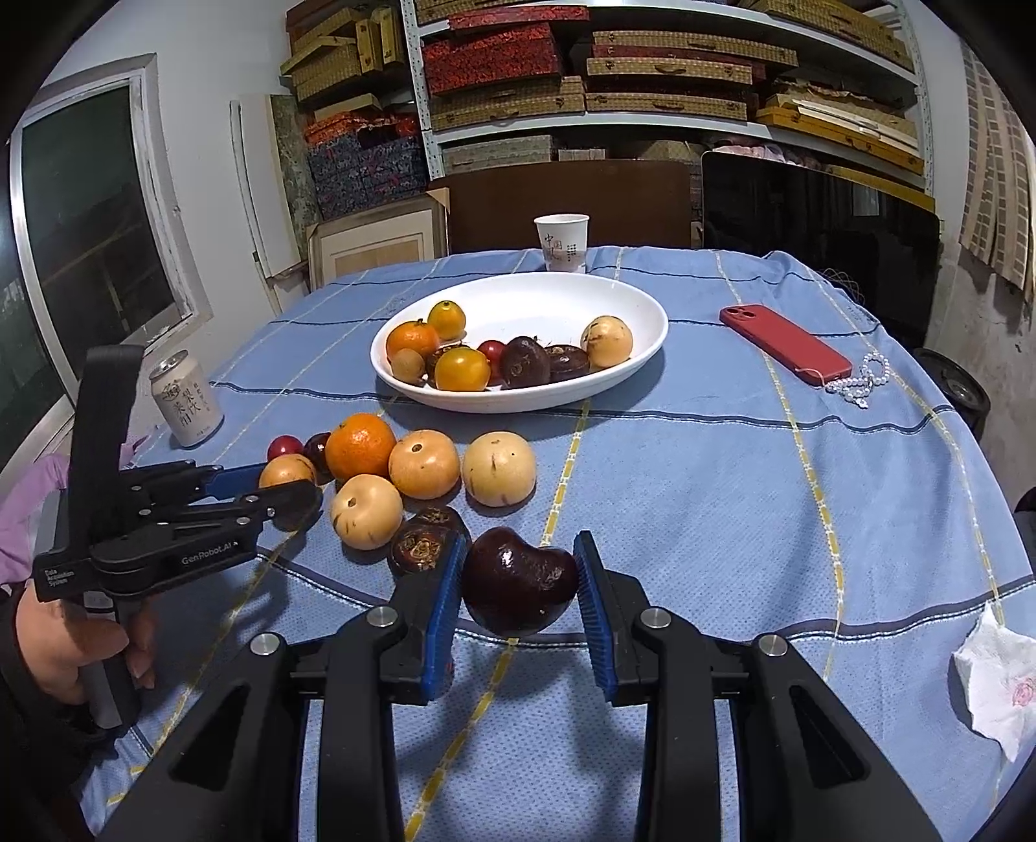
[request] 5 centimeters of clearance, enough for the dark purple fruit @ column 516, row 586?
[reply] yes
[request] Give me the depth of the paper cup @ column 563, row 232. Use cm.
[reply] approximately 45.7 centimeters
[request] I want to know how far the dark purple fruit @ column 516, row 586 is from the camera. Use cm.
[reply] approximately 9.8 centimeters
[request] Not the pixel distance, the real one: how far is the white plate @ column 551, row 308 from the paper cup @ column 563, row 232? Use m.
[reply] approximately 0.139 meters
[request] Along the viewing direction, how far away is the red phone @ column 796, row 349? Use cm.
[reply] approximately 30.1 centimeters
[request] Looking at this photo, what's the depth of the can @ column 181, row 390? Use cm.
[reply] approximately 28.4 centimeters
